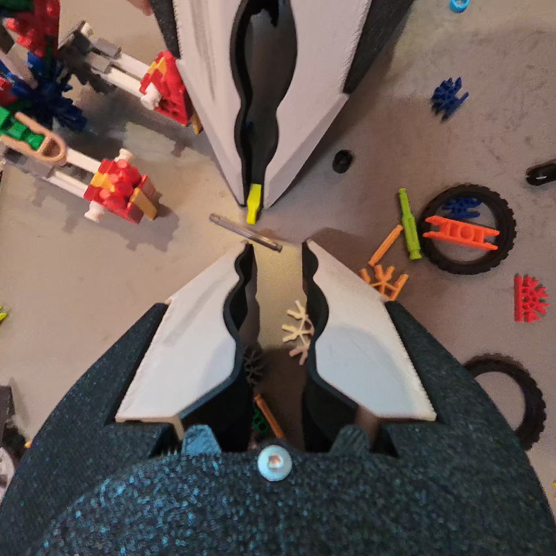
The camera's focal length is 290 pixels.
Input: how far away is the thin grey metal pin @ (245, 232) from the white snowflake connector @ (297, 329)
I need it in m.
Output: 0.057
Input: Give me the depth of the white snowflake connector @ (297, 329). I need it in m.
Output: 0.148
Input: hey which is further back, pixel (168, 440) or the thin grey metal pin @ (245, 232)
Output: thin grey metal pin @ (245, 232)
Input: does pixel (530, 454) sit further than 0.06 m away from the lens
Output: yep
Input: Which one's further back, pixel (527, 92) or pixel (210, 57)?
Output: pixel (527, 92)
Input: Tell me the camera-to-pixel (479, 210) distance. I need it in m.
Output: 0.152
